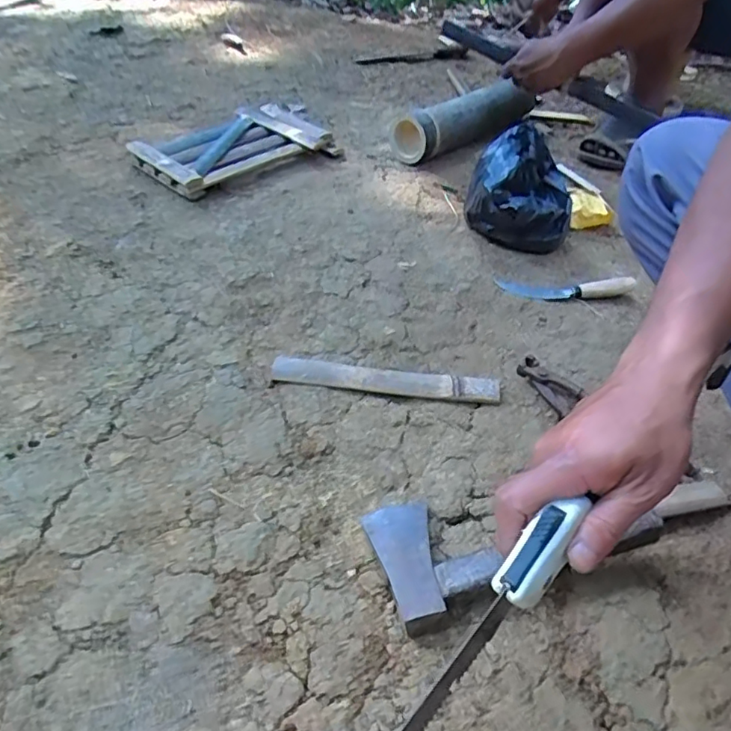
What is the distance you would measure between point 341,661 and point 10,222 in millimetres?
859

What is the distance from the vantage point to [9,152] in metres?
1.118

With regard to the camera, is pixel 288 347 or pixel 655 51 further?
pixel 655 51

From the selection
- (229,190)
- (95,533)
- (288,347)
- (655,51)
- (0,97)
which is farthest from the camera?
(0,97)

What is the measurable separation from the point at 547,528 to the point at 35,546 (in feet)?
1.534

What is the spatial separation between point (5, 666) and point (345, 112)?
4.144 feet

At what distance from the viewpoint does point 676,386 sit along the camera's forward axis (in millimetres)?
343

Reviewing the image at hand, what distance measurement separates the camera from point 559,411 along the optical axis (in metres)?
0.672

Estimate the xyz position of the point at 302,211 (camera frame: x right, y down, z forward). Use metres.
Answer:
(-0.108, -0.262, 0.961)

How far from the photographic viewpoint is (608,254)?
938 mm

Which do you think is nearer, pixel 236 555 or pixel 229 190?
pixel 236 555

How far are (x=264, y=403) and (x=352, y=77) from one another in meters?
1.252

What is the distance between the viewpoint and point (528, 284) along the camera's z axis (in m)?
0.855

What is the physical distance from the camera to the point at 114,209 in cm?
95.2

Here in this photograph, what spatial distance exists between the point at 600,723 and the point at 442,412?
1.083 ft

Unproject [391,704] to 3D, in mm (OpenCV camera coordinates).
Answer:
(20, 267, 444)

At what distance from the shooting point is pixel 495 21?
8.214 feet

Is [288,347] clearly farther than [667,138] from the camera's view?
Yes

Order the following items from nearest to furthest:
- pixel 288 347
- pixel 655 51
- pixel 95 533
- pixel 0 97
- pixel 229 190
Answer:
pixel 95 533 → pixel 288 347 → pixel 229 190 → pixel 655 51 → pixel 0 97

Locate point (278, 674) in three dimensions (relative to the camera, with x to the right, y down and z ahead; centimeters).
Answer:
(-7.1, 25.2, 45.9)

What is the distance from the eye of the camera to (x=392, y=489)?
1.912ft

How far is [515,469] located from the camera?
0.611 meters

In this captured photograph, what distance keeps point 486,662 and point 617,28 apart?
107.8cm
